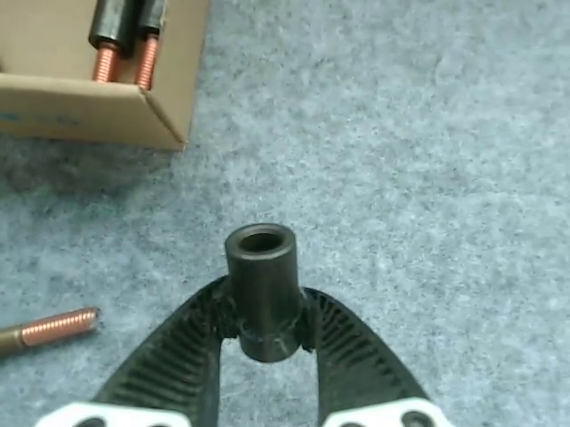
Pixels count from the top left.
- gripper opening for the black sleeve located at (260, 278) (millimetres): 19
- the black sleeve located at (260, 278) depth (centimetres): 10.1
